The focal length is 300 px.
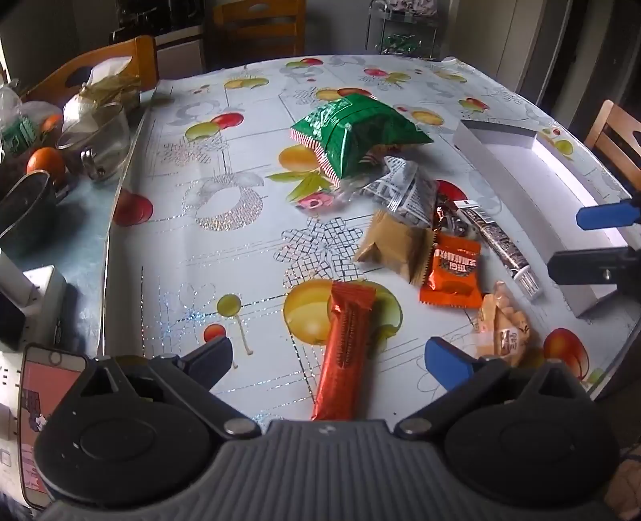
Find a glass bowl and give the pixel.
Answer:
[104,136]

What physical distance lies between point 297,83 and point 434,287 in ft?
1.56

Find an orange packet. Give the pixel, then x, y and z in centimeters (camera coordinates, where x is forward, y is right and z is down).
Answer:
[453,273], at (22.5, 10.4, 0.4)

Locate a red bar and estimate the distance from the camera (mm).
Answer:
(349,349), 193 mm

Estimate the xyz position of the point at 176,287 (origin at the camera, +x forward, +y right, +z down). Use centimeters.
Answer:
(22.5, -12.4, 1.7)

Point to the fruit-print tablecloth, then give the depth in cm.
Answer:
(224,249), 25.4 cm

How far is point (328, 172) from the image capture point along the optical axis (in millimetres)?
296

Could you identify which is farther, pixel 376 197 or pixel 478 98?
pixel 478 98

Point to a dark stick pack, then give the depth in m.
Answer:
[501,245], 0.251 m

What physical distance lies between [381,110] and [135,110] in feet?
1.51

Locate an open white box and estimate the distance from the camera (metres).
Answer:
[521, 160], 0.377 metres

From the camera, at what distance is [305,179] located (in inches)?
12.40

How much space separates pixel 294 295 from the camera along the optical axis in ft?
0.76

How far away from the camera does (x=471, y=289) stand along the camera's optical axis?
0.713ft

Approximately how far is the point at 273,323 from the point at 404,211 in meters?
0.15

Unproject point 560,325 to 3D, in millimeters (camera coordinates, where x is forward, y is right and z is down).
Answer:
(215, 226, 55)

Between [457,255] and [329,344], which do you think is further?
[457,255]

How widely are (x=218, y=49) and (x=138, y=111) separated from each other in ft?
3.17

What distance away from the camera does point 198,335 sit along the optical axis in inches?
8.07

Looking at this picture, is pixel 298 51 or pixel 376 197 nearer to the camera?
pixel 376 197

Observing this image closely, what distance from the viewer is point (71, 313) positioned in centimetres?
20.7

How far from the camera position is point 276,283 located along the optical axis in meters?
0.24

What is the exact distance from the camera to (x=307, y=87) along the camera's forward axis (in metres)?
0.48
